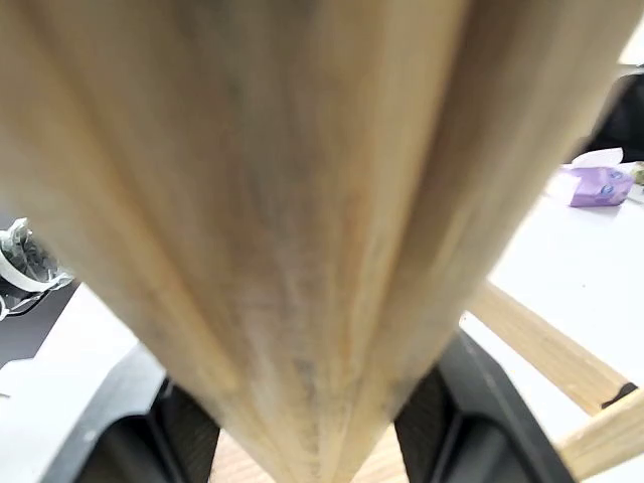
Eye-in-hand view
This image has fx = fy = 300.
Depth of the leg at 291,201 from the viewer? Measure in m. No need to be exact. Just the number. 0.04
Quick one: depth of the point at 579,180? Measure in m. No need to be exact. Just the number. 0.59
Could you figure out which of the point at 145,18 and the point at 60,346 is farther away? point at 60,346
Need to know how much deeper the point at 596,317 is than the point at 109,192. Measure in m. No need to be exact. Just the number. 0.31
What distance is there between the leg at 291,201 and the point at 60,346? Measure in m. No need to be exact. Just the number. 0.43
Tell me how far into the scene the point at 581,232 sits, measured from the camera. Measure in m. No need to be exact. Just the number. 0.51
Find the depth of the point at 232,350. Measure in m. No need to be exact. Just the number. 0.06
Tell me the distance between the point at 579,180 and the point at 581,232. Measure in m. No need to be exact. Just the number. 0.14
